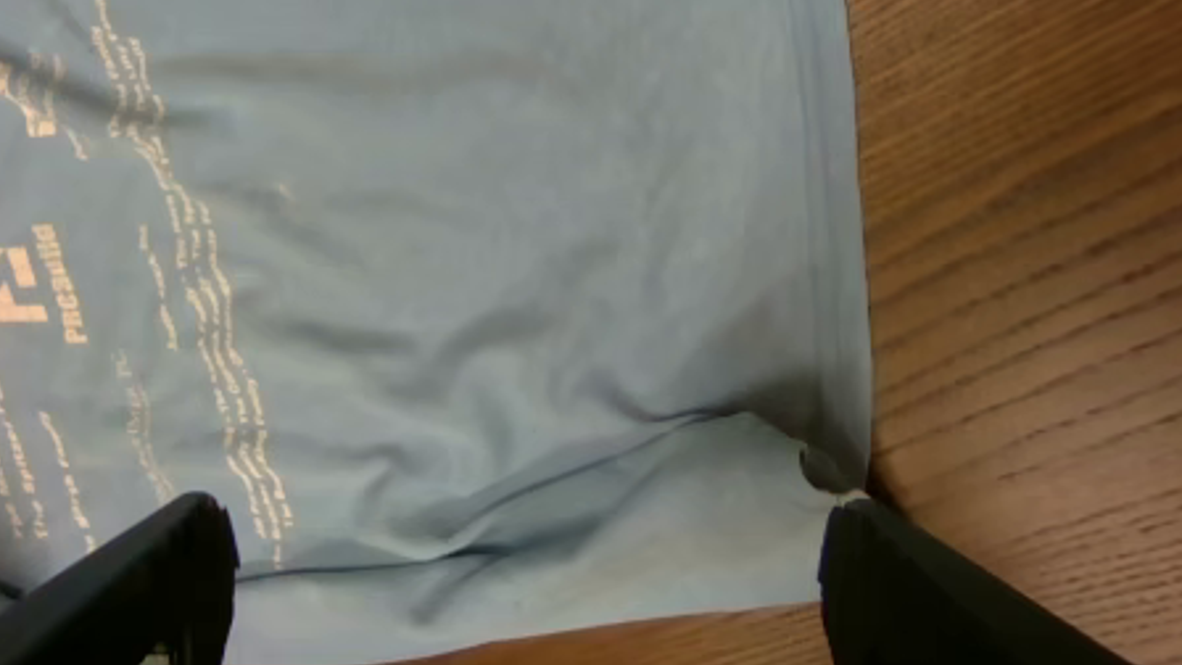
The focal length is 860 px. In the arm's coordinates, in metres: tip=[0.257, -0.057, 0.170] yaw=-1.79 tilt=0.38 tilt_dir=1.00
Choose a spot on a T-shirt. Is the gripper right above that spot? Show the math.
T-shirt: at (273, 122)
Going straight down, the gripper lands at: (741, 179)
Error right in the picture ~ -0.169 m
Error up in the picture ~ 0.005 m
Picture right, in the arm's axes = (cos(yaw), sin(yaw)) = (cos(-1.79), sin(-1.79)) = (-0.217, -0.976)
Picture up, in the arm's axes = (-sin(yaw), cos(yaw)) = (0.976, -0.217)
Move = error right * picture right + error up * picture up = -0.169 * (-0.217, -0.976) + 0.005 * (0.976, -0.217) = (0.042, 0.164) m
New position = tip + move = (0.257, -0.057) + (0.042, 0.164) = (0.299, 0.107) m
Distance to move = sqrt(0.042**2 + 0.164**2) = 0.169 m
Lined up (within 0.02 m)? 0.169 >= 0.02, so no
